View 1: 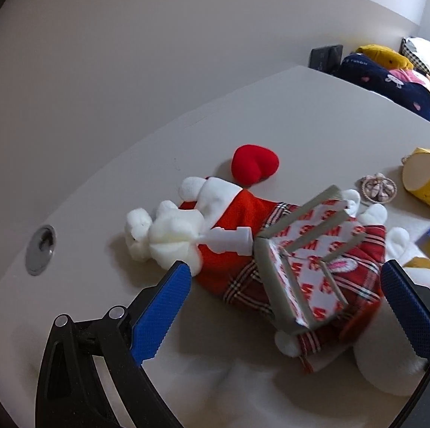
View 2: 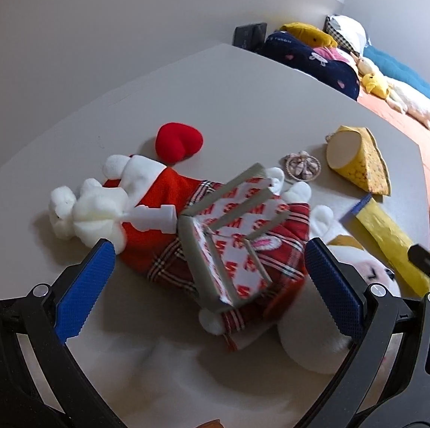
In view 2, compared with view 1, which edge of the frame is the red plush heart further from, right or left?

Right.

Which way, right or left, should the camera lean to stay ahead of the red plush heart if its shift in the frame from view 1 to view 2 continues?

Left.

